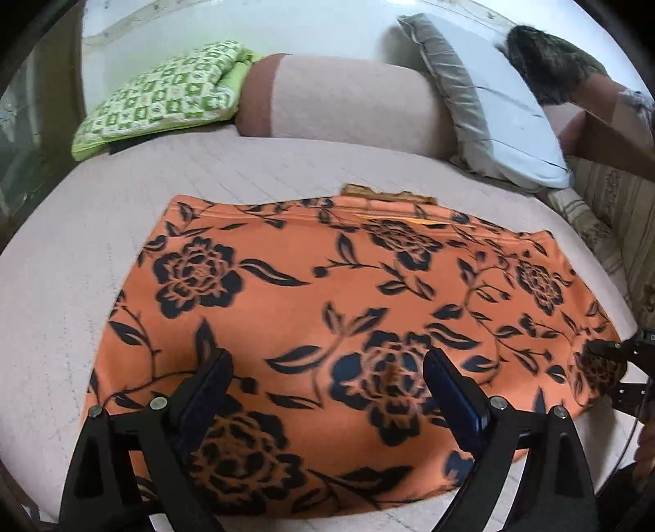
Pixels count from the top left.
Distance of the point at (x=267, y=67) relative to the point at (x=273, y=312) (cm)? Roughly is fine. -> 56 centimeters
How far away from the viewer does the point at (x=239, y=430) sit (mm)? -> 110 millimeters
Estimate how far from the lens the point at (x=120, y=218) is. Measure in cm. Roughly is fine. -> 25 centimeters
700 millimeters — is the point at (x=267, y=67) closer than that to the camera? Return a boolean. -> True
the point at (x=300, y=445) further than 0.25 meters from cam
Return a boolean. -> False
